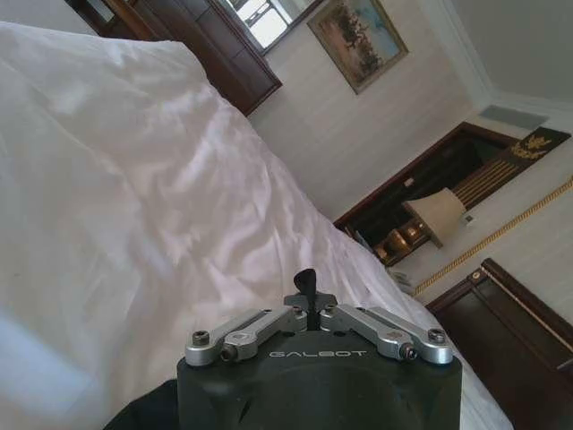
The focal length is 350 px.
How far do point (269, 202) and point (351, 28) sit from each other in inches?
114.51

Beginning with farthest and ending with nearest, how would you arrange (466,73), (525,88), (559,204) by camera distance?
(466,73)
(525,88)
(559,204)

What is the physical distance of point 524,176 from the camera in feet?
8.513

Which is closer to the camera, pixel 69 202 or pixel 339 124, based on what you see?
pixel 69 202

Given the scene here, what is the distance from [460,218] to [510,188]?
48.4 centimetres

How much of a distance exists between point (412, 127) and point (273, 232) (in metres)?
3.303

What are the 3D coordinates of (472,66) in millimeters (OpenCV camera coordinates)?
(1771, -1467, 3362)

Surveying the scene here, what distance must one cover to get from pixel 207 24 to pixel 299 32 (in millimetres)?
899

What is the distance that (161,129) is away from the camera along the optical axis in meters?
0.552

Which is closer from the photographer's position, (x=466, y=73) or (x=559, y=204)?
(x=559, y=204)

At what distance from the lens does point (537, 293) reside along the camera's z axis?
6.410 ft

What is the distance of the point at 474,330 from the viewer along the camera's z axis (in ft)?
6.687

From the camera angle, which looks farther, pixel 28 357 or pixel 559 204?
pixel 559 204

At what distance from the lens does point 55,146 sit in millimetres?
281

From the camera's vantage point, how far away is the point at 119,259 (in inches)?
11.03

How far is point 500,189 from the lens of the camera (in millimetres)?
2659

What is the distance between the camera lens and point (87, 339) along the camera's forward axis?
0.694 feet

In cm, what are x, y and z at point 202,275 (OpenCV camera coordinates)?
(-9.4, 6.2, 38.9)

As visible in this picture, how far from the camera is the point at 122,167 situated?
1.253 feet

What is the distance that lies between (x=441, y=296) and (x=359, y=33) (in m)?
2.355

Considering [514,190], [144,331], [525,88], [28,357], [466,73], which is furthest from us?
[466,73]

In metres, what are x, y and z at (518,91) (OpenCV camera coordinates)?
(2.080, -1.149, 3.150)

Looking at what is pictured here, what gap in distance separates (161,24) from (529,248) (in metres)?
2.896
